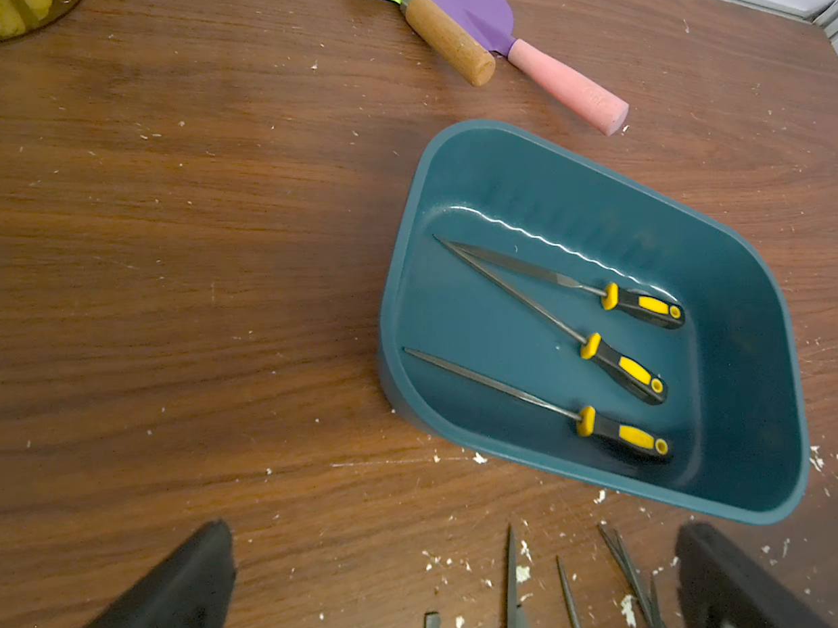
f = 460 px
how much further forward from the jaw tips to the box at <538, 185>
About 22.3 centimeters.
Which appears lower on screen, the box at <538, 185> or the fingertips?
The fingertips are lower in the image.
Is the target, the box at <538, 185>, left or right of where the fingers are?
Right, as far as I can tell.
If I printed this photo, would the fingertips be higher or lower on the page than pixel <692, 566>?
In the photo, the fingertips appear higher than pixel <692, 566>.
